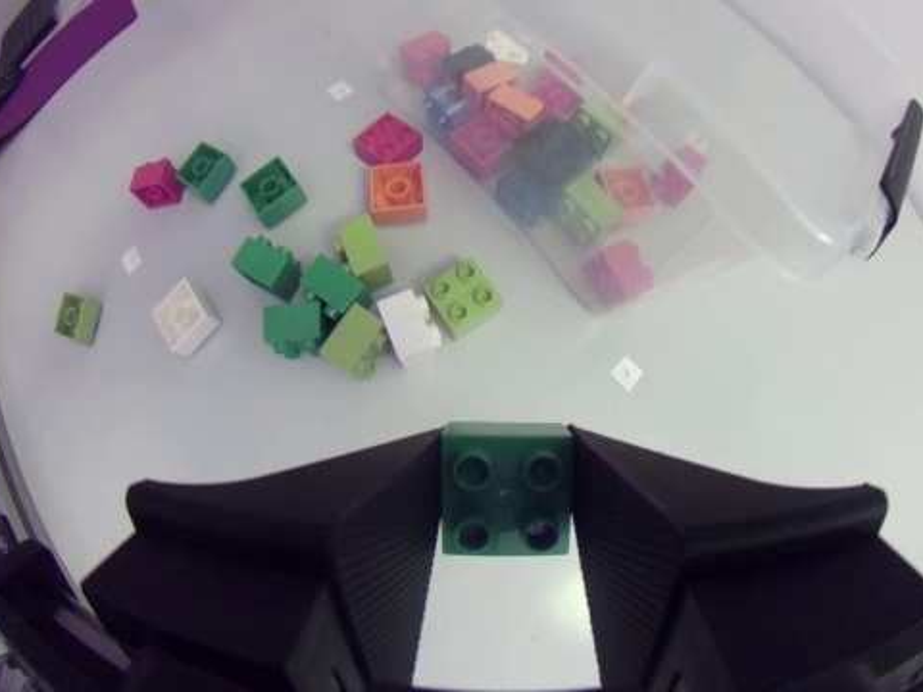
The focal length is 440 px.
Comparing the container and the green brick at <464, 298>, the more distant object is the green brick.
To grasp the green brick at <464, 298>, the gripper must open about 3.2 cm.
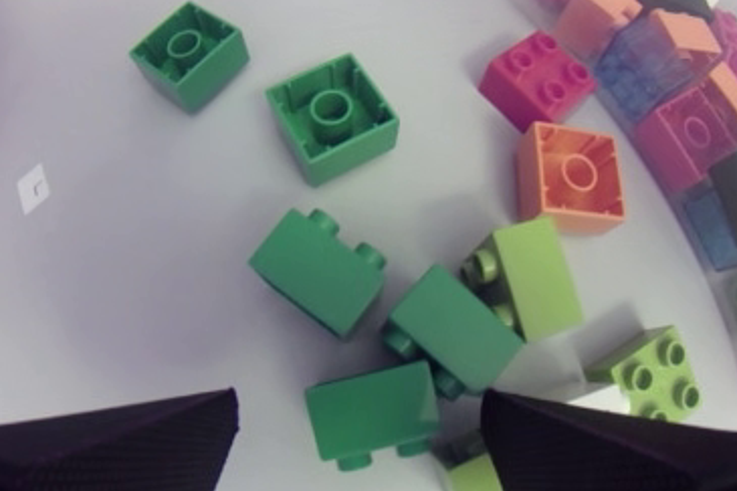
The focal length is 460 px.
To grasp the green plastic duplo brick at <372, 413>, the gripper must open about 1.8 cm.
